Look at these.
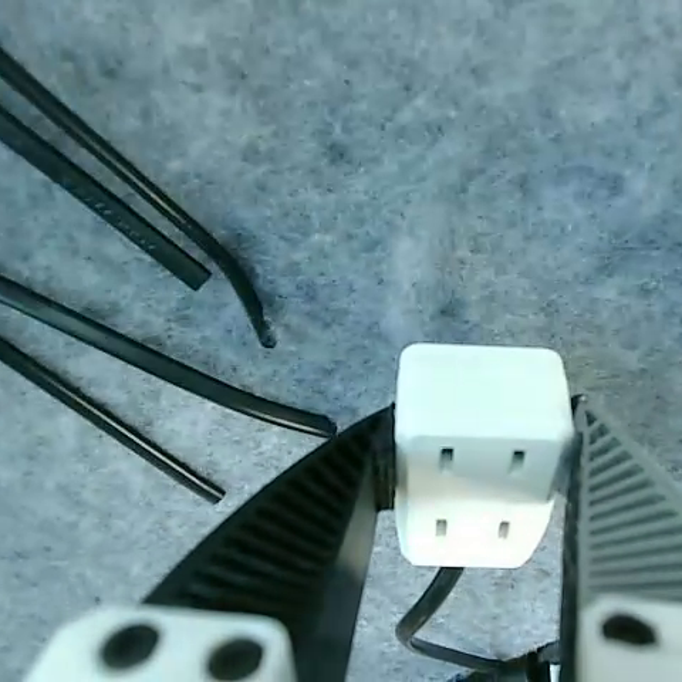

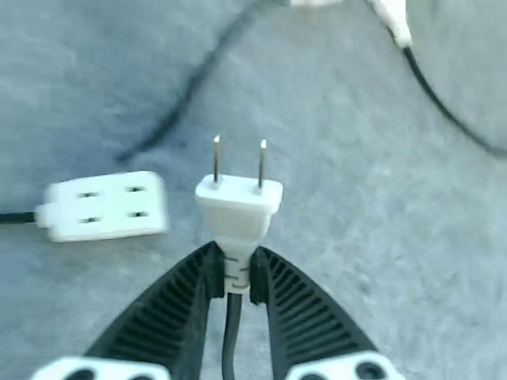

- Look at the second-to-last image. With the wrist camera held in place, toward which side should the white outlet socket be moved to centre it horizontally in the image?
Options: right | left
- left
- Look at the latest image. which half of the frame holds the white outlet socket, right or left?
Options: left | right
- left
